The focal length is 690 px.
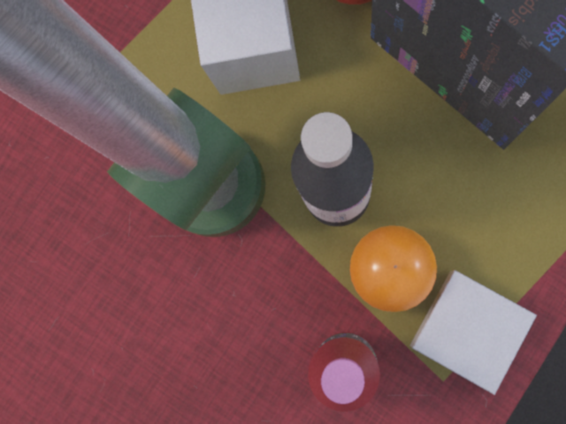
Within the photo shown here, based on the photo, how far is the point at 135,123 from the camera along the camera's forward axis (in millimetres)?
411

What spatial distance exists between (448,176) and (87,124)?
13.78 inches

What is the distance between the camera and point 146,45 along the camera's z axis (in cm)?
66.9

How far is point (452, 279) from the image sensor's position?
583 mm

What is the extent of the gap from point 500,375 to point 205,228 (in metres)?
0.28

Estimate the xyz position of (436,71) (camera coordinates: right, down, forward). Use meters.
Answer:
(0.132, -0.121, 0.585)

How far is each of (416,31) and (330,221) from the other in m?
0.17

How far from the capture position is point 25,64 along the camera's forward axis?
32.9cm

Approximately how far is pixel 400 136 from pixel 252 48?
0.531 ft

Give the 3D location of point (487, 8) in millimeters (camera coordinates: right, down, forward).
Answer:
(129, -128, 425)

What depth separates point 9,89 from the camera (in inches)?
13.64

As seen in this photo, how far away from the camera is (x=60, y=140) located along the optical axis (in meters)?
0.67

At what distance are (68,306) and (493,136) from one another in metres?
0.42

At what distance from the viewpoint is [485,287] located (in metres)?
0.58

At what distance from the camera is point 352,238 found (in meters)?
0.62

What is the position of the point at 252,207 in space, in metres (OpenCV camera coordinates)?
(-0.027, -0.004, 0.606)

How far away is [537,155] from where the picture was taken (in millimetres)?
616

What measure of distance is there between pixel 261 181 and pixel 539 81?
25.5cm
